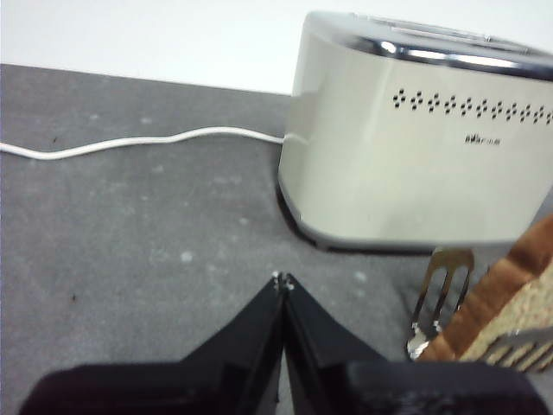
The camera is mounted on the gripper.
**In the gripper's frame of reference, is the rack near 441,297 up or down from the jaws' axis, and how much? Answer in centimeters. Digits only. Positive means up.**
-9.9

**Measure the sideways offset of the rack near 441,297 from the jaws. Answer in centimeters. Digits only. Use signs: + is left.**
-12.1

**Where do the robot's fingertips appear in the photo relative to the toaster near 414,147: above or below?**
below

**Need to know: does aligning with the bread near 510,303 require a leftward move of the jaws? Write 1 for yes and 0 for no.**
0

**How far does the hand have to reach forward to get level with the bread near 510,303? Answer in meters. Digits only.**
0.037

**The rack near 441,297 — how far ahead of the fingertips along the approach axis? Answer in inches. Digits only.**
5.7

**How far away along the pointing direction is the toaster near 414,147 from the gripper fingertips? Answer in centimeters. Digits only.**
17.3

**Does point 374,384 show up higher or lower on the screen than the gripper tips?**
lower

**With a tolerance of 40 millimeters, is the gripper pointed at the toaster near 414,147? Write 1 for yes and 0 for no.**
0

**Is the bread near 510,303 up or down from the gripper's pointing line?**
down

